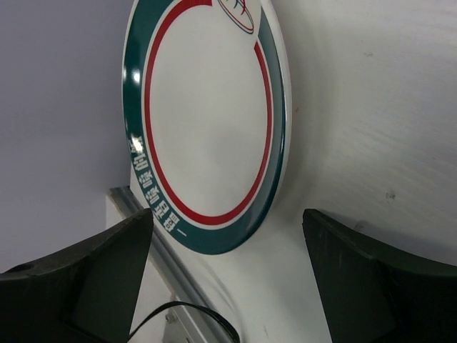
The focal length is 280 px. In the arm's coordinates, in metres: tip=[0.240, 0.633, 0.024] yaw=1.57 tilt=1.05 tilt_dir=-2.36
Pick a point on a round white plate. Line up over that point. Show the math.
Round white plate: at (207, 81)
Spot straight below the gripper: (250, 211)
Offset right in the picture: about -0.058 m
Offset up in the picture: about 0.078 m
Picture right, in the arm's axes = (cos(yaw), sin(yaw)) = (cos(1.57), sin(1.57)) = (0.001, 1.000)
Picture up, in the arm's axes = (-sin(yaw), cos(yaw)) = (-1.000, 0.001)
Move = offset right * picture right + offset up * picture up = -0.058 * (0.001, 1.000) + 0.078 * (-1.000, 0.001) = (-0.078, -0.058) m
Target = tip + move = (0.240, 0.633) + (-0.078, -0.058) = (0.162, 0.575) m
Distance to move = sqrt((-0.078)^2 + (-0.058)^2) = 0.097 m
Lined up before moving (within 0.02 m)? 0.097 >= 0.02, so no
